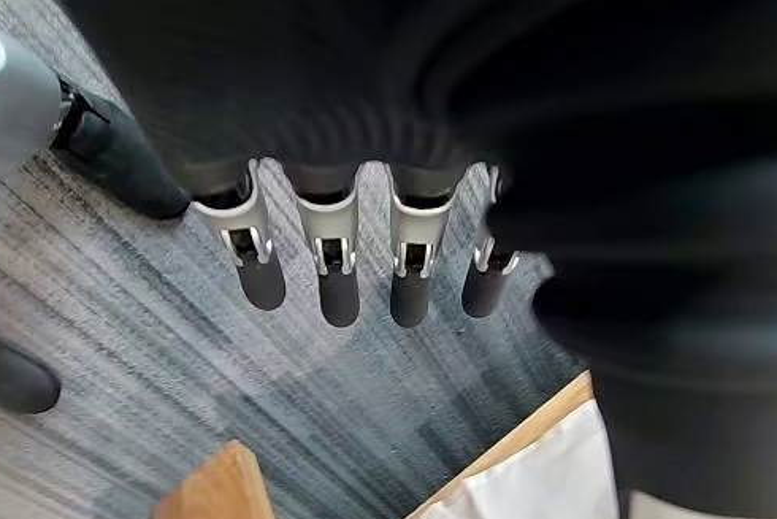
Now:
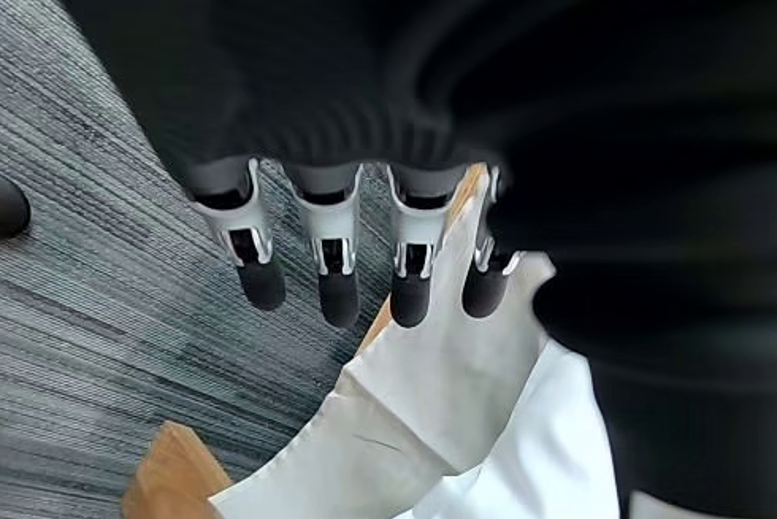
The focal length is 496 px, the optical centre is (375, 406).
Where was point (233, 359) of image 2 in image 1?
[323, 401]
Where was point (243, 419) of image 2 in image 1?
[307, 462]
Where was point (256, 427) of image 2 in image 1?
[316, 474]
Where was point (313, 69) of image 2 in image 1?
on the gripper
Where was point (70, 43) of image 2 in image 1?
hidden
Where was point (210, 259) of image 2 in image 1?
hidden
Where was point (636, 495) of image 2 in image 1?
on the gripper
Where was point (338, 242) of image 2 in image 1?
on the gripper
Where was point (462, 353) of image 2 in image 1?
out of view
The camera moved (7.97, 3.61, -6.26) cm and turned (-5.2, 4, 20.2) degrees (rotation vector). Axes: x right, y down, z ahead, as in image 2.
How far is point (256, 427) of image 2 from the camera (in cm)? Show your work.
In image 1: (316, 474)
Lens distortion: small
Without the rotation = (316, 474) rotated by (5.2, -4, -20.2) degrees = (301, 452)
Parallax in x = 301 - 256 = 45 px
Pixels from centre = 301 - 375 = -74 px
Depth = (focal length * move right - pixels from centre * move ahead) / parallax = (496 * 7.97 - (-74) * (-6.26)) / 45 = (3953.12 - 463.24) / 45 = 3489.88 / 45 = 77.6 cm
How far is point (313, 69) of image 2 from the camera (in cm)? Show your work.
In image 1: it moves with the camera, so can't triangulate
Estimated depth: about 6.3 cm
